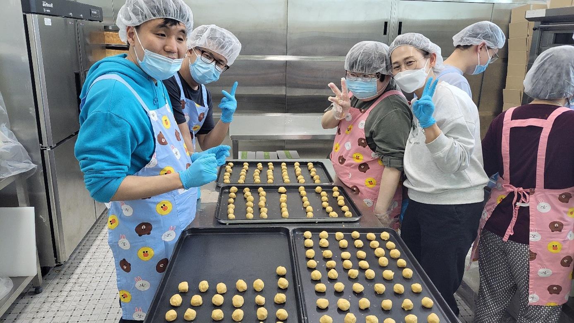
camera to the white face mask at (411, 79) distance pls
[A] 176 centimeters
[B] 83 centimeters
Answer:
[A]
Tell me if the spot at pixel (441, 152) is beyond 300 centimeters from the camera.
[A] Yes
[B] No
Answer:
[B]
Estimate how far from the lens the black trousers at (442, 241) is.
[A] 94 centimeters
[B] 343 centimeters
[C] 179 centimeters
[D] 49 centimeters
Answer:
[C]
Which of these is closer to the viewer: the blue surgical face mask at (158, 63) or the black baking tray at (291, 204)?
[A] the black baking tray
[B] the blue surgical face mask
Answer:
[B]
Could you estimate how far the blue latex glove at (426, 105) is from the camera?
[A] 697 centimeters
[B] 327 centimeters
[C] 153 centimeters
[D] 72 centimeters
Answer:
[C]
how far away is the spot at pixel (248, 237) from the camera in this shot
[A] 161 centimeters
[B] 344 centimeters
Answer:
[A]
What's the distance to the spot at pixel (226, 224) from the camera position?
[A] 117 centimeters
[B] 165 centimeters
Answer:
[B]
